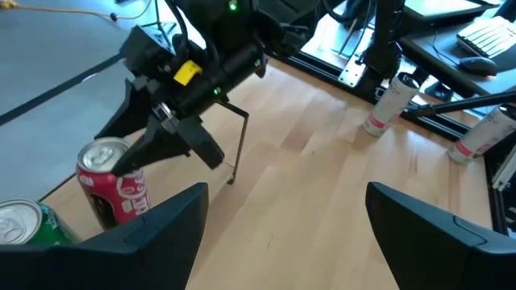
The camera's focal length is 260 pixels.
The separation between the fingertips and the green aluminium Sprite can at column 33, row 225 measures 25.7 cm.
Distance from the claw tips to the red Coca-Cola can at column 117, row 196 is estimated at 24.5 cm.
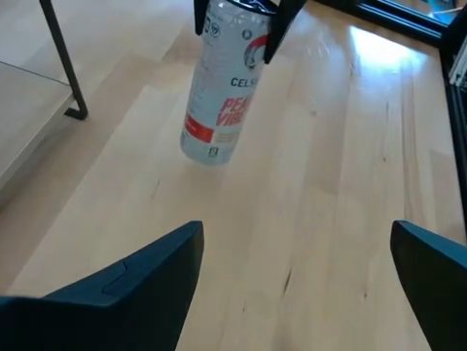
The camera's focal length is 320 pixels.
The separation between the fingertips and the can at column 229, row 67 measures 18.9 cm.
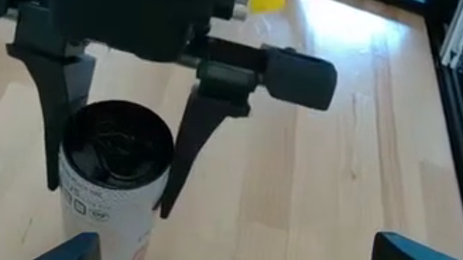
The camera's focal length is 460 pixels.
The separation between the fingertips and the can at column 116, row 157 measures 12.5 cm.
